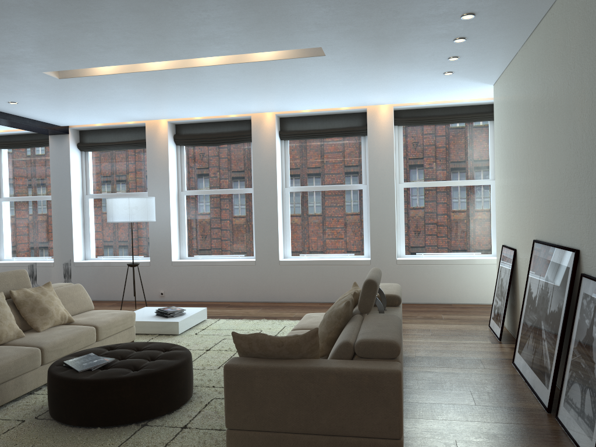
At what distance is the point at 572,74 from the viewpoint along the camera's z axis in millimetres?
3585

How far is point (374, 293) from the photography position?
376 centimetres

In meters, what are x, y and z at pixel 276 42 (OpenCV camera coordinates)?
(-0.20, -1.65, 4.72)

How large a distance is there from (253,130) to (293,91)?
178 cm

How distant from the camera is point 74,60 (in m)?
5.08

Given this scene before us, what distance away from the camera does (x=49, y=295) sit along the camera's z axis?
202 inches

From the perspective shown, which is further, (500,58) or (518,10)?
(500,58)

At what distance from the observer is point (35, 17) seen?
398 centimetres

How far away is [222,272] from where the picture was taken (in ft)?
27.7

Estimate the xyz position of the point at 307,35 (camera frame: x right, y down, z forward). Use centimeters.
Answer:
(8, -166, 456)

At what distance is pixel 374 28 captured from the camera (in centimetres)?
441

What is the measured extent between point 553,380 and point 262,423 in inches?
81.9

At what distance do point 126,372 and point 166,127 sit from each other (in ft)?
18.7

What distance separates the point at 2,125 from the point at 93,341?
4689mm

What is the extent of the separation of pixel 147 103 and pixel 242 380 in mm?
5253

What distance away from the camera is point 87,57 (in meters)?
5.02

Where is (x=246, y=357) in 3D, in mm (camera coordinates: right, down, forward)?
(-306, 797, 3067)

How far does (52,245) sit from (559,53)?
868 centimetres

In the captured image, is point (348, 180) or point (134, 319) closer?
point (134, 319)

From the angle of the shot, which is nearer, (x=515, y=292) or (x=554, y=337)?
(x=554, y=337)

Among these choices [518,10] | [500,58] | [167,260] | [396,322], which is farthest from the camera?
[167,260]

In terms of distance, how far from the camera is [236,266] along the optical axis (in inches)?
330

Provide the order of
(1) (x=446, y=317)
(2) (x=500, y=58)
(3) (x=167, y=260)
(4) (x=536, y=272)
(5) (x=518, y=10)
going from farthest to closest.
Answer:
(3) (x=167, y=260) → (1) (x=446, y=317) → (2) (x=500, y=58) → (4) (x=536, y=272) → (5) (x=518, y=10)
